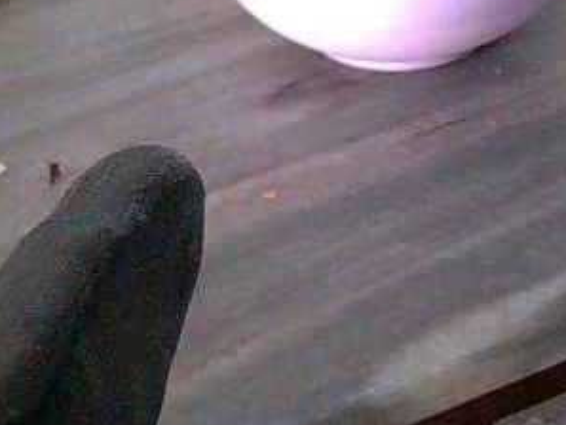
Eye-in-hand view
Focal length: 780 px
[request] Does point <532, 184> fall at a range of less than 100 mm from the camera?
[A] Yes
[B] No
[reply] B
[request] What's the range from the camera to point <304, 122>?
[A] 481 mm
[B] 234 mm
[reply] B
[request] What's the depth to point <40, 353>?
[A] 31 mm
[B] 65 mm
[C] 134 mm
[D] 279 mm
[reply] B
